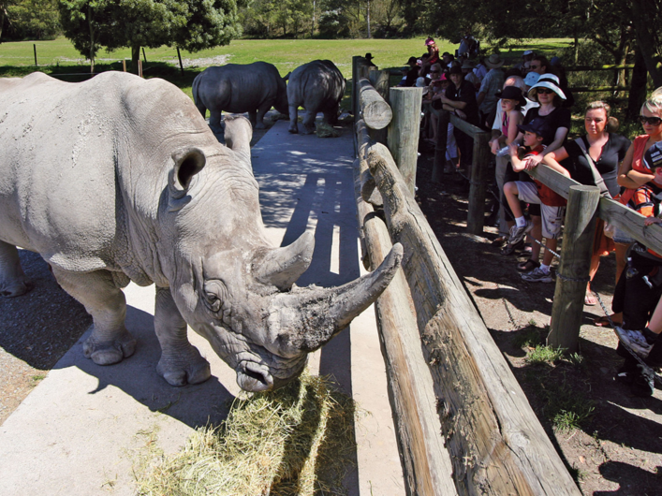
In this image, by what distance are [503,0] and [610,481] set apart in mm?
11568

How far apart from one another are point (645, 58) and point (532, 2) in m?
2.71

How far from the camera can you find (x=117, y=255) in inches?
136

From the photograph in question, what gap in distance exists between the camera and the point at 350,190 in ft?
28.3

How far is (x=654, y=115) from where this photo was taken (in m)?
4.28

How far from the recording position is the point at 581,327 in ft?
15.9

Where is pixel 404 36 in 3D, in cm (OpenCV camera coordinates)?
(724, -2089, 5330)

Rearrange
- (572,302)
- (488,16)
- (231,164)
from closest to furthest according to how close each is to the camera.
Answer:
(231,164)
(572,302)
(488,16)

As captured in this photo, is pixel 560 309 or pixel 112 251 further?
pixel 560 309

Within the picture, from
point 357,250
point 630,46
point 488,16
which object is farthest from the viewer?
point 630,46

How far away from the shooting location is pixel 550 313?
514 cm

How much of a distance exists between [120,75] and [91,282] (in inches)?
57.4

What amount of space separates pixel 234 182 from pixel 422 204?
553cm

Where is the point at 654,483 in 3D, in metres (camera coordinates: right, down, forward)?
(1.85, 1.35, 3.16)

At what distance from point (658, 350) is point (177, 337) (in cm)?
337

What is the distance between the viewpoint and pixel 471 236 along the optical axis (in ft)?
22.8

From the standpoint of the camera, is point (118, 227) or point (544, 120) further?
point (544, 120)

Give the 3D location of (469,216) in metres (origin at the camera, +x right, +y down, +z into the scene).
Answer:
(1.77, -0.40, 6.97)

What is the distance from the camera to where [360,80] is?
9.98 metres

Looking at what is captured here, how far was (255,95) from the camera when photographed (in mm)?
13165

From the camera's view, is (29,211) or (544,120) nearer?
(29,211)

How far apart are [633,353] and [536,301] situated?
147 centimetres

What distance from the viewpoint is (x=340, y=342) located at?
177 inches
